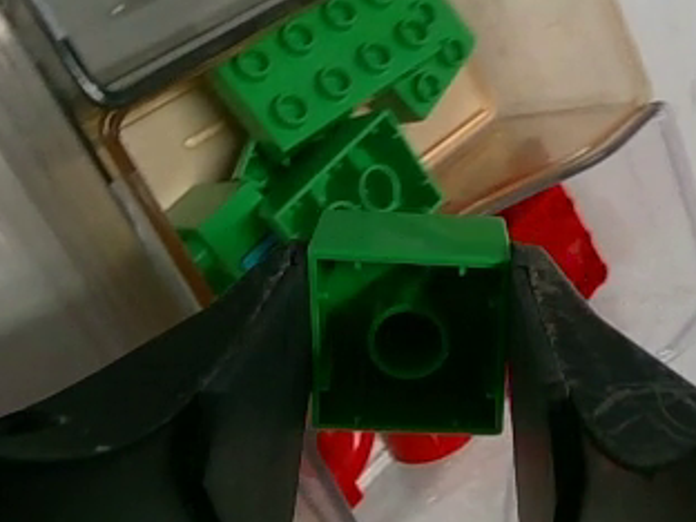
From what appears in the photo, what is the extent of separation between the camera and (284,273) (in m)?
0.13

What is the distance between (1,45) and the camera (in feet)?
0.58

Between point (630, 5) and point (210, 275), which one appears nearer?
point (210, 275)

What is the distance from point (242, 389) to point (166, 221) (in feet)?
0.32

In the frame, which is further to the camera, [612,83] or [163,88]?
[612,83]

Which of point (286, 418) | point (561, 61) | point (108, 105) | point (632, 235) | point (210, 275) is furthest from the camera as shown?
point (632, 235)

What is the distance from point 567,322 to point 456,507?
0.22m

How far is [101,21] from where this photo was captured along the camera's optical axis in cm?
23.8

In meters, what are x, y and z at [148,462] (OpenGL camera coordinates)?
(-0.015, -0.015, -0.069)

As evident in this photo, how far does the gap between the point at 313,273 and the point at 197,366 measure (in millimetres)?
45

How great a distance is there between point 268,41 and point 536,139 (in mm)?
98

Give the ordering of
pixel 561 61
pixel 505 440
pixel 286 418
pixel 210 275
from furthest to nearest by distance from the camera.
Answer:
pixel 505 440, pixel 561 61, pixel 210 275, pixel 286 418

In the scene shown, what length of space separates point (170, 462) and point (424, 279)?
7.1 cm

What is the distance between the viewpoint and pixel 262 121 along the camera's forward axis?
0.754ft

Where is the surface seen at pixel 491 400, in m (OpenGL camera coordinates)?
(0.024, -0.022, -0.144)

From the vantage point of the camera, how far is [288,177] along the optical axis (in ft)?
0.77

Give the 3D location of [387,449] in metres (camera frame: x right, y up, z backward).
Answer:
(0.013, -0.061, -0.297)

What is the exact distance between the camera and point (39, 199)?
233 millimetres

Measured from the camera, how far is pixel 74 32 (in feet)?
0.77

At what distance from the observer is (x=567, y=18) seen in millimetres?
274

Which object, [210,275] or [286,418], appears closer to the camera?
[286,418]

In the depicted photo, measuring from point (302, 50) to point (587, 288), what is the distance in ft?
0.49

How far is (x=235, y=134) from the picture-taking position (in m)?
0.26
